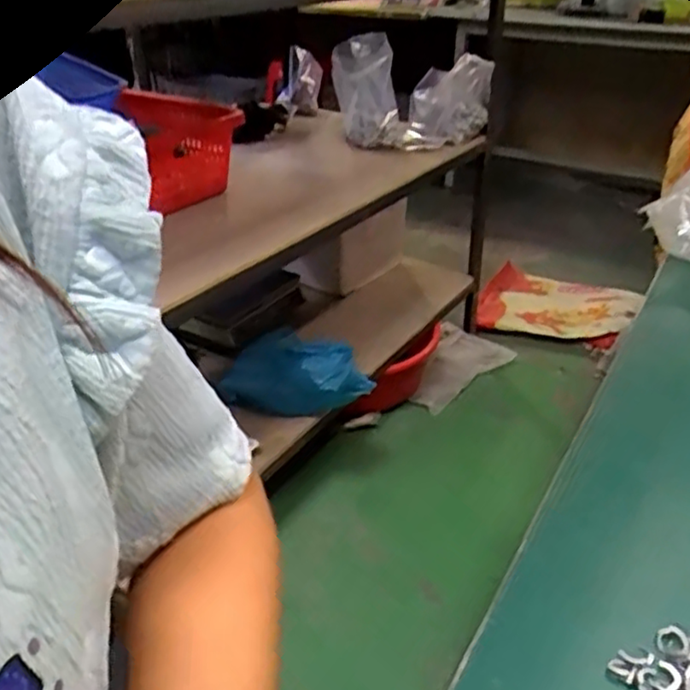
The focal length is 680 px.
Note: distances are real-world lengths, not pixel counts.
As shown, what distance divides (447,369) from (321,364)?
595 millimetres

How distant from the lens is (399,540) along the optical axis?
122.5 cm

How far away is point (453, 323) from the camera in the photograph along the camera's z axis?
6.541ft

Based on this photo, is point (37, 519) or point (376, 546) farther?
point (376, 546)

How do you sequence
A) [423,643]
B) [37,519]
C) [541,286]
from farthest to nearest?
[541,286], [423,643], [37,519]

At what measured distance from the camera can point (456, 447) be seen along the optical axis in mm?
1438

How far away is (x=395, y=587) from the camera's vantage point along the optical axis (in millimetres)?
1142

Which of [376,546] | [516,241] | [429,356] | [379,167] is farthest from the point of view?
[516,241]

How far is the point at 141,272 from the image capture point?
0.795ft

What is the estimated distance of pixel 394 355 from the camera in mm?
1542

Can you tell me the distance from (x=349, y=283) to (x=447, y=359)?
0.331m

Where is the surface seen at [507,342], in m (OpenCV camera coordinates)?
(0.447, -0.006, 1.879)

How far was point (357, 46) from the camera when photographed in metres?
1.601

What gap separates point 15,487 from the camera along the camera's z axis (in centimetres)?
17.3

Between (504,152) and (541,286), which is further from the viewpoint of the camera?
(504,152)

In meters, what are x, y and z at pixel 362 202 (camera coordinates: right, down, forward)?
(0.037, -0.302, 1.454)

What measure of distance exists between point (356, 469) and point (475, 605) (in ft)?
1.490

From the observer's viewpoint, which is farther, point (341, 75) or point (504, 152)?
point (504, 152)

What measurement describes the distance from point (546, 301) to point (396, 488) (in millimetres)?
936

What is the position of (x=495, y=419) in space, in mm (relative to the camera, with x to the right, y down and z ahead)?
(343, 170, 1558)

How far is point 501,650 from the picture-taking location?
317 mm

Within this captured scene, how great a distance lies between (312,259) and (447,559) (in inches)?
32.83

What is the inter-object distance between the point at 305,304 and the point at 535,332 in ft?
2.117
